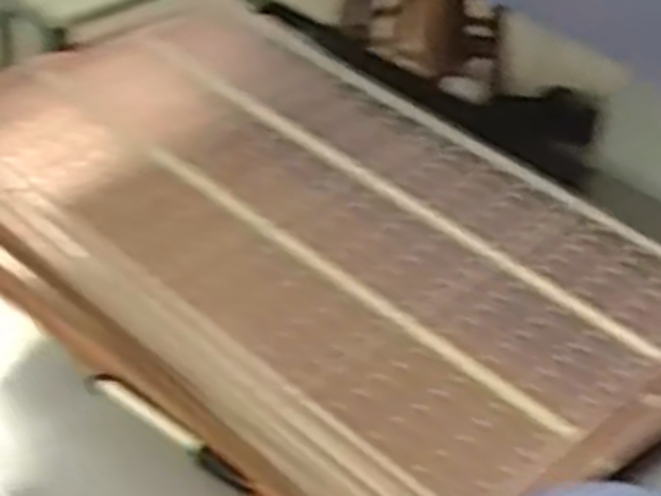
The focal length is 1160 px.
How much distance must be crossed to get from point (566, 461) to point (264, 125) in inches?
16.05

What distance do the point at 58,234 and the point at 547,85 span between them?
1.51 m

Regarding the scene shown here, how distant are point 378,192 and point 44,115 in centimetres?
27.3

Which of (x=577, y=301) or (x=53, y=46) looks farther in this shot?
(x=53, y=46)

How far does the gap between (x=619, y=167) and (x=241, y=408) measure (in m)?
0.48

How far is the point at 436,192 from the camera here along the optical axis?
0.91 m

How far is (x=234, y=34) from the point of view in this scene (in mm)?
1088

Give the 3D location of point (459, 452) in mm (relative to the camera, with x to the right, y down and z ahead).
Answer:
(79, 125, 707)

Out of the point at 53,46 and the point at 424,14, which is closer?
the point at 53,46

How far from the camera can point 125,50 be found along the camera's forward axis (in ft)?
3.33

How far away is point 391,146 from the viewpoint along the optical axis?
95.8 cm

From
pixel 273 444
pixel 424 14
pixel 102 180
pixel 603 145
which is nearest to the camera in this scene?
pixel 273 444

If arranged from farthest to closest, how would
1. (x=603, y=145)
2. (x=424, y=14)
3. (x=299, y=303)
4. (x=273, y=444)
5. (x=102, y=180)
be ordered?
(x=424, y=14) → (x=603, y=145) → (x=102, y=180) → (x=299, y=303) → (x=273, y=444)

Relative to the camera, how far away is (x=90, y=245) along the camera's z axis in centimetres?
83.6

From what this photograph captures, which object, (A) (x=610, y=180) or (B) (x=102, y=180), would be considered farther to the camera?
(A) (x=610, y=180)

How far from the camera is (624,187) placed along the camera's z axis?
1042mm

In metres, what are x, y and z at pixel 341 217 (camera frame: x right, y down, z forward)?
(0.009, -0.023, 0.888)

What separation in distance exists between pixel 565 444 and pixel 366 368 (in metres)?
0.14

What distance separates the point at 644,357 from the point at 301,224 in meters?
0.27

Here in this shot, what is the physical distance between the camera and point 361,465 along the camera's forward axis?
698 mm

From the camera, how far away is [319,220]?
0.88 meters

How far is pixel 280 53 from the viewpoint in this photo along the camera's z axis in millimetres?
1067

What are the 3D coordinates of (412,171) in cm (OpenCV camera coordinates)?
(6.6, -6.1, 93.6)
